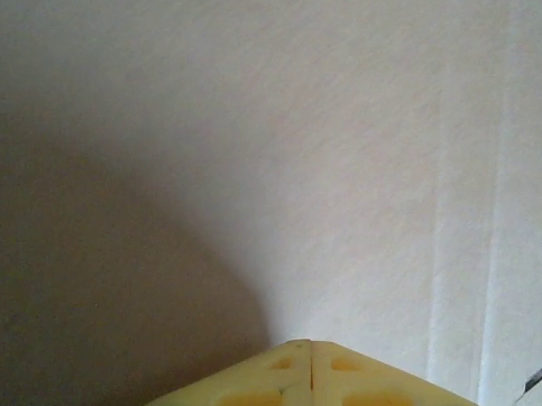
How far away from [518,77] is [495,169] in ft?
0.126

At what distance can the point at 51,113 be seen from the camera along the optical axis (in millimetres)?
66

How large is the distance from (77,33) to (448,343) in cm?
15.6

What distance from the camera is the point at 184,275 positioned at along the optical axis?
0.085 metres

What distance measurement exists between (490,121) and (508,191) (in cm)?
3.7

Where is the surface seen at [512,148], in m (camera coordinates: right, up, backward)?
(0.099, 0.022, -0.175)

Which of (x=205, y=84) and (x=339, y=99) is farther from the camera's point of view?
(x=339, y=99)

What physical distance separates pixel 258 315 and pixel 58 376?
1.64 inches

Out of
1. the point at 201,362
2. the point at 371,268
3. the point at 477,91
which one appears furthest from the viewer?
the point at 477,91

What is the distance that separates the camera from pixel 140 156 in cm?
7.6

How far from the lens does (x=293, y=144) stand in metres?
0.099

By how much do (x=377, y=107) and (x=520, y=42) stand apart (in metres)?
0.092

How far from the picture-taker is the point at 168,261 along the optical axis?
0.082 metres

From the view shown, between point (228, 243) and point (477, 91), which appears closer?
point (228, 243)

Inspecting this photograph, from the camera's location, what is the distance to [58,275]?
0.070m

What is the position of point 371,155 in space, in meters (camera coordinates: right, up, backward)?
(0.027, 0.013, -0.117)

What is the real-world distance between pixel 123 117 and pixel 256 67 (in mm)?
30

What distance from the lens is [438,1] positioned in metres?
0.127

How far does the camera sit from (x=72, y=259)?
0.234 ft

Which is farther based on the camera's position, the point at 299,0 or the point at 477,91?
the point at 477,91

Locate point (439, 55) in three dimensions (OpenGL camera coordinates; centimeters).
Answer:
(5.1, 4.5, -13.1)

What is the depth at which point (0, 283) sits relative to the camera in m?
0.065

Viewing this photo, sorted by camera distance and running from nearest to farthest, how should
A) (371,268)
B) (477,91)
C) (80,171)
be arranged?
1. (80,171)
2. (371,268)
3. (477,91)
